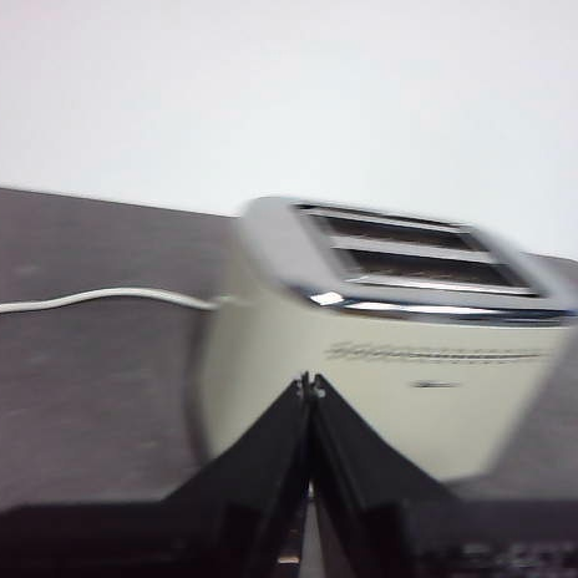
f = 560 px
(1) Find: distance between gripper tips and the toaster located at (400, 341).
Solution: 21.0 centimeters
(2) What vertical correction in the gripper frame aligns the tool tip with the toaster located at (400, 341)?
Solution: 8.0 centimeters down
